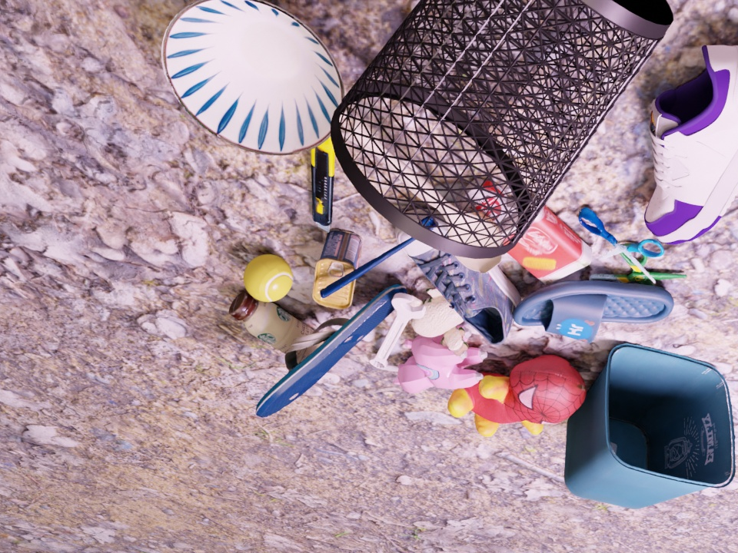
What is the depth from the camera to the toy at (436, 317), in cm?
100.0
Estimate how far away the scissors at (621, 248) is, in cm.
84.7
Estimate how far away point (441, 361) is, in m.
1.049
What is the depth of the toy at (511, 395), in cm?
109.6
